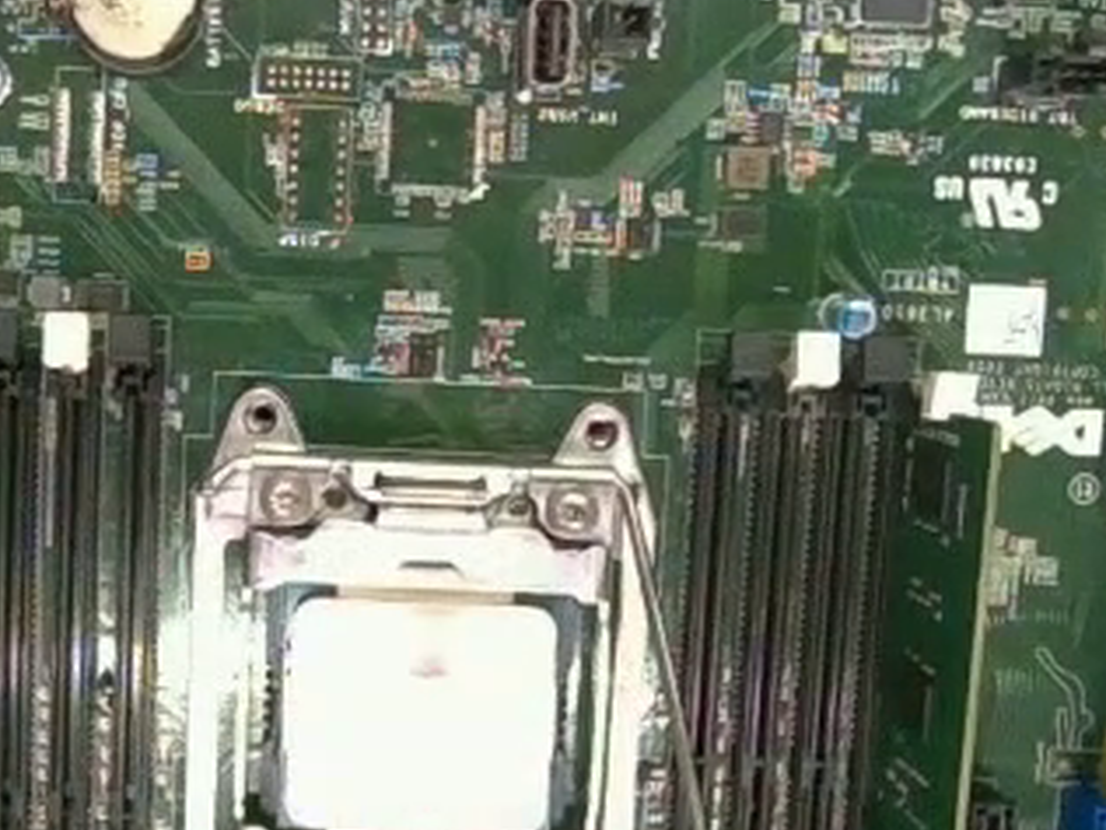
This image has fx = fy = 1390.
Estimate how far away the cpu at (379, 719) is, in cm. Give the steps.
True span ≈ 4.6 cm
Edge pixels: (279, 714), (559, 728)
Span in the image = √((559 − 279)² + (728 − 714)²) = 280 px
Distance = focal length × true span / span in the image = 1390 × 4.6 / 280 = 22.8 cm
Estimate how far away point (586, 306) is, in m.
0.23
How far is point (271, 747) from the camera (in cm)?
23.4
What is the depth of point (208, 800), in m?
0.24
